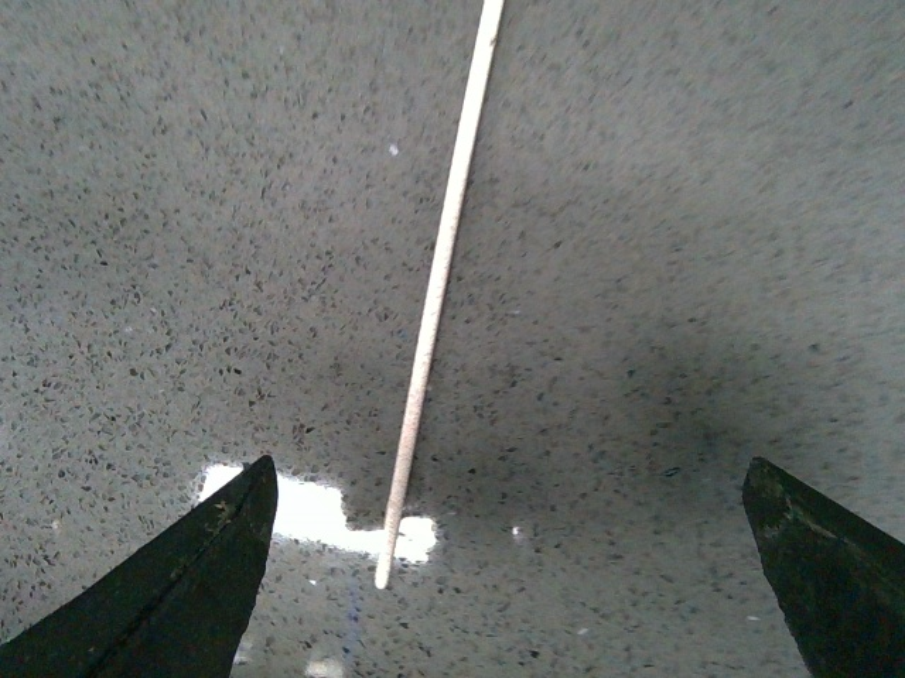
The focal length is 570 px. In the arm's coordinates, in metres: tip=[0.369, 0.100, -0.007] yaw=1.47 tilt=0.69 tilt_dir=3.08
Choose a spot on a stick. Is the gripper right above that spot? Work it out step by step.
Stick: at (410, 423)
Spot straight below the gripper: (482, 455)
Offset right in the image ≈ -0.024 m
Offset up in the image ≈ 0.011 m
Image right, in the arm's axes = (cos(yaw), sin(yaw)) = (cos(1.47), sin(1.47)) = (0.101, 0.995)
Image up, in the arm's axes = (-sin(yaw), cos(yaw)) = (-0.995, 0.101)
Move = offset right × image right + offset up × image up = -0.024 × (0.101, 0.995) + 0.011 × (-0.995, 0.101) = (-0.013, -0.023) m
Goal = tip + move = (0.369, 0.100) + (-0.013, -0.023) = (0.356, 0.077) m
Length of the move = √((-0.013)² + (-0.023)²) = 0.026 m
Lined up (within 0.02 m)? 0.026 ≥ 0.02, so no
